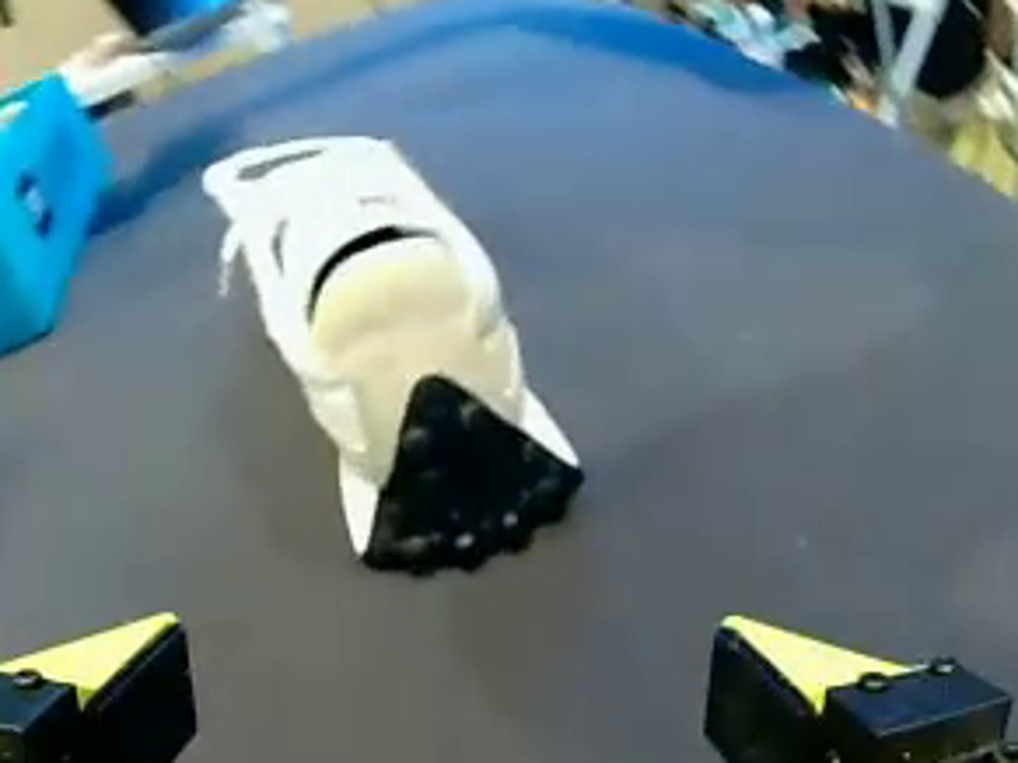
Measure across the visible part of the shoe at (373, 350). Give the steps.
Actual span ≈ 7.4 cm
Edge pixels: (299, 386), (501, 289)
Span in the image = √((501 - 299)² + (386 - 289)²) = 224 px
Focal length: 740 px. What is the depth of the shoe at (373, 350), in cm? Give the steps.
Distance from the camera = focal length · actual span / span in the image = 740 · 7.4 / 224 = 24.4 cm
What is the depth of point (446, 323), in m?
0.230
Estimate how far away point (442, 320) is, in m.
0.229
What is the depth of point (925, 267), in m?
0.338
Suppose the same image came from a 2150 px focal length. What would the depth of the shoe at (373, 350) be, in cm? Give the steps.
Distance from the camera = focal length · actual span / span in the image = 2150 · 7.4 / 224 = 71.0 cm
